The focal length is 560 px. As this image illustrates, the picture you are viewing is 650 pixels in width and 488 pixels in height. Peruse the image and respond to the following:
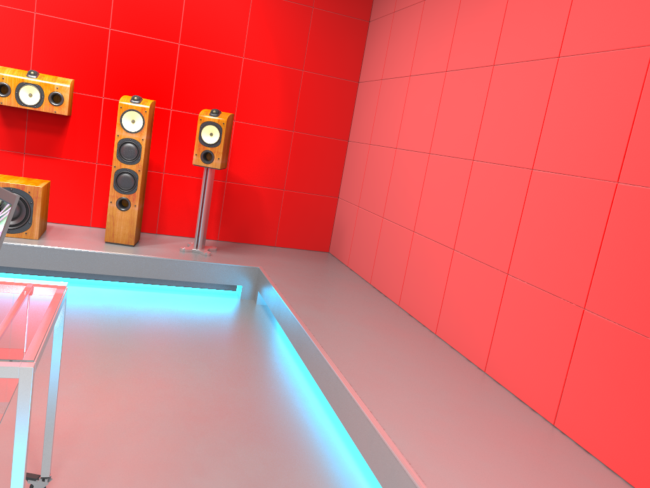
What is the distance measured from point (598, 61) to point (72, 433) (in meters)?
2.50

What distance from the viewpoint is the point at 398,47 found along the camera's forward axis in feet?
13.5

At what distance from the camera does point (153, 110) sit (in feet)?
13.2

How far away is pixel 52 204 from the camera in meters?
4.30

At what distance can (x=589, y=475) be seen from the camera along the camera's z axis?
1945 mm

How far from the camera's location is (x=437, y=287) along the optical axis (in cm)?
326

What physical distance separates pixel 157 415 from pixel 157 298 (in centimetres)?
157

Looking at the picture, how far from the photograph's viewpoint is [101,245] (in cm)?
391

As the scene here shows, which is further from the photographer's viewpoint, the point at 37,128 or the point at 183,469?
the point at 37,128

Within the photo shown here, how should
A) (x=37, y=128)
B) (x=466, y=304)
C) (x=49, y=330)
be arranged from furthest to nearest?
(x=37, y=128) > (x=466, y=304) > (x=49, y=330)

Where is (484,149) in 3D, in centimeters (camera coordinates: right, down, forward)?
(84, -50, 296)

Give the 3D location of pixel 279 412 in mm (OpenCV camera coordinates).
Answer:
(-204, 756, 2526)

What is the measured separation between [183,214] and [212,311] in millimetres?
1197

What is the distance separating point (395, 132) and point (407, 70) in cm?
43

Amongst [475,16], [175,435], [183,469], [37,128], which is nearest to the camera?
[183,469]

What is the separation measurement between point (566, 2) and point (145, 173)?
291 centimetres

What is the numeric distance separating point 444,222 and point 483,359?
2.78ft

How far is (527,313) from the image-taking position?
8.22ft

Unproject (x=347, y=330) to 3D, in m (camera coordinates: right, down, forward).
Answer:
(0.12, 0.47, 3.02)

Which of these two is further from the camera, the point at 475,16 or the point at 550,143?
the point at 475,16

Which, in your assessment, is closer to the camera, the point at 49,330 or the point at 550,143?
the point at 49,330

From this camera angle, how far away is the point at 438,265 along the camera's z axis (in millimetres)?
3261

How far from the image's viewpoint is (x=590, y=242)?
2.21m
